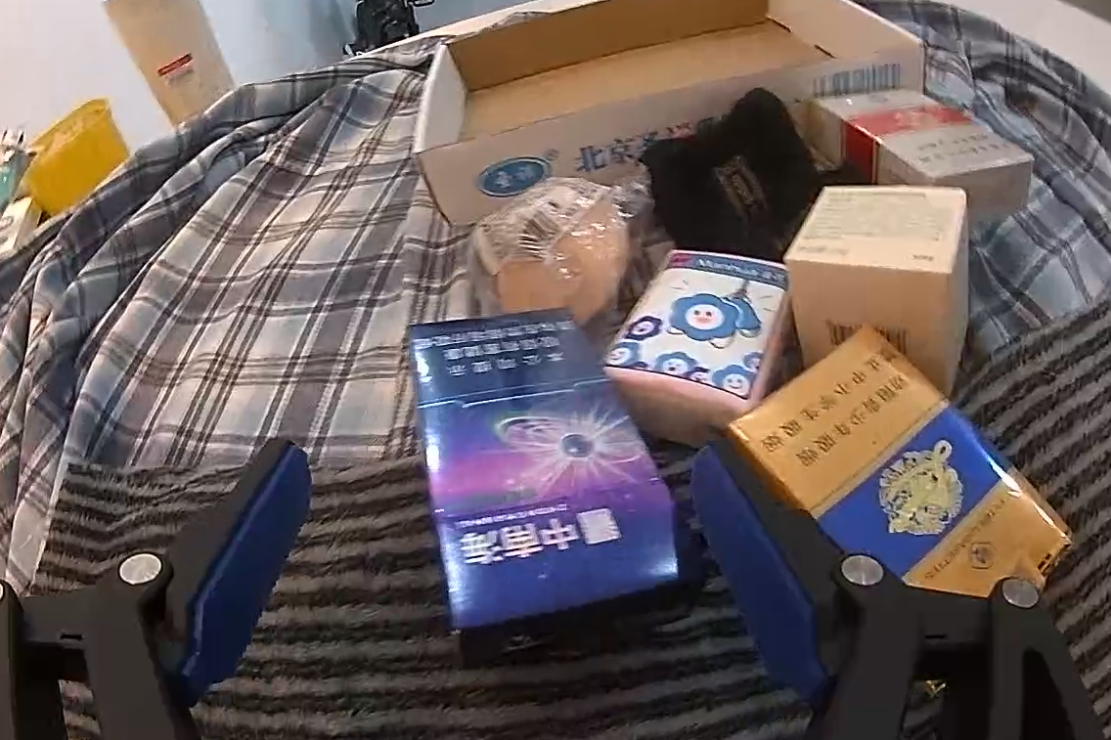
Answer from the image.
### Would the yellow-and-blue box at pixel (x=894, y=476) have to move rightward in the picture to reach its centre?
No.

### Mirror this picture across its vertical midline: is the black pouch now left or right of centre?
Left.

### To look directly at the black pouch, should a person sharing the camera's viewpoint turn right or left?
Right.

